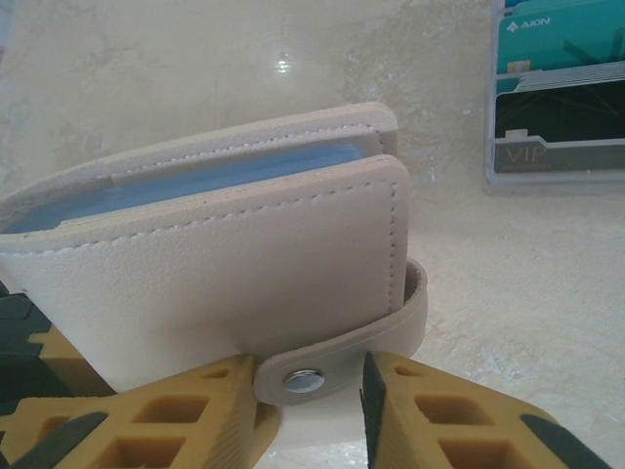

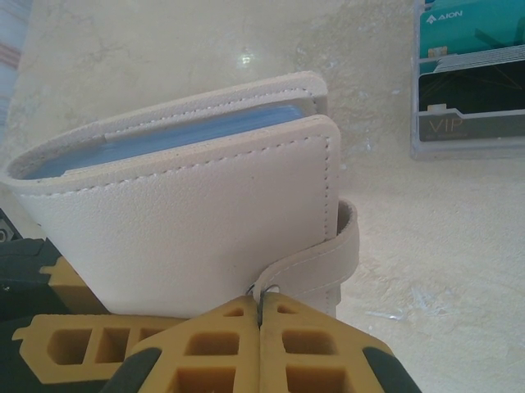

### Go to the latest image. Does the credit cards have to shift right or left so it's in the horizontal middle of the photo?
right

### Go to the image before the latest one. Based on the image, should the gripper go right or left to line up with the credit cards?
right

